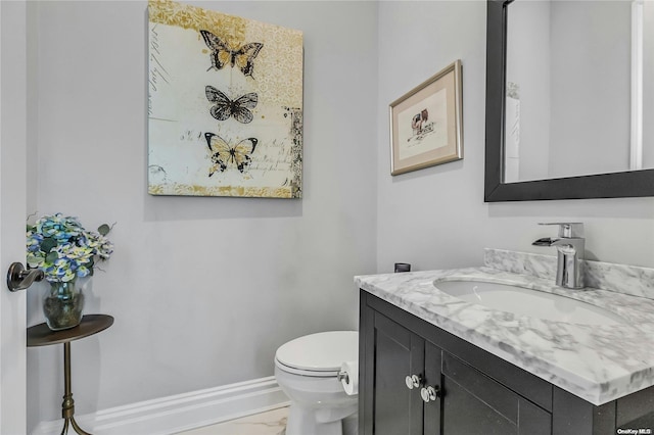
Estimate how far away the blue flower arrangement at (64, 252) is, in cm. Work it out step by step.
Edge pixels: (26, 246), (113, 247)
Physical span ≈ 32.1 cm
Span in pixels = √((113 - 26)² + (247 - 246)²) = 87 px
Focal length ≈ 320 px
Distance = focal length · physical span / span in pixels = 320 · 32.1 / 87 = 118.1 cm
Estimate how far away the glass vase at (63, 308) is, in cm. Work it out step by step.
Edge pixels: (63, 282), (63, 330)
Physical span ≈ 18.2 cm
Span in pixels = 330 - 282 = 48 px
Distance = focal length · physical span / span in pixels = 320 · 18.2 / 48 = 121.3 cm
